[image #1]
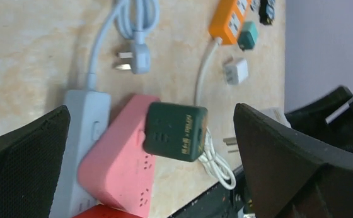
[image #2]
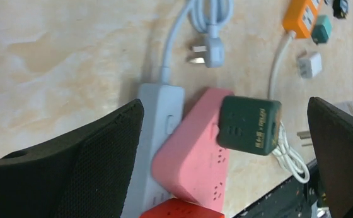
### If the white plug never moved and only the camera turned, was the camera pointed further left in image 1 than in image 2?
No.

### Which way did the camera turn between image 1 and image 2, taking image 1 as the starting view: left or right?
Left.

